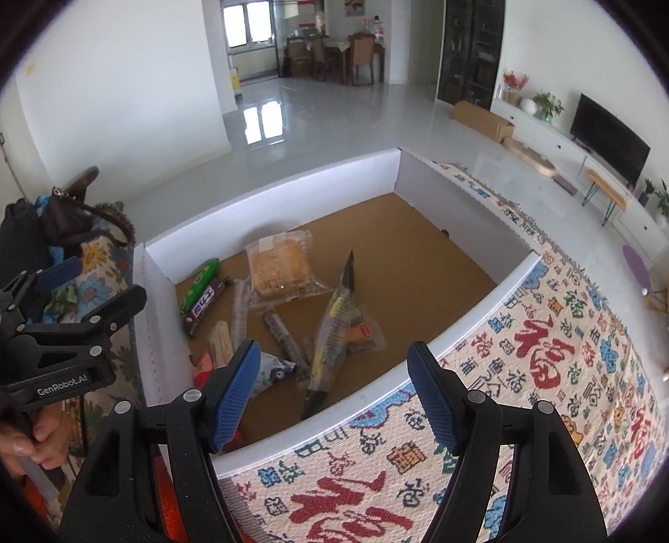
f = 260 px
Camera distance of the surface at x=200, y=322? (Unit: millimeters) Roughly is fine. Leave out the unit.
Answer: 331
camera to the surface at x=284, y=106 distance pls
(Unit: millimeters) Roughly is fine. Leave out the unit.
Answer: 2511
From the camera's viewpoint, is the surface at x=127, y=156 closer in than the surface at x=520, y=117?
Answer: yes
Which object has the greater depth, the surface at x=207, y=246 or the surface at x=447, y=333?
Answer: surface at x=207, y=246
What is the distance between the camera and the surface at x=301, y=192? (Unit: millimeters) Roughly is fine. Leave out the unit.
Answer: 389
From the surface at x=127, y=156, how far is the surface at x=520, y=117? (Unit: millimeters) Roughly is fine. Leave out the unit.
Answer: 3457
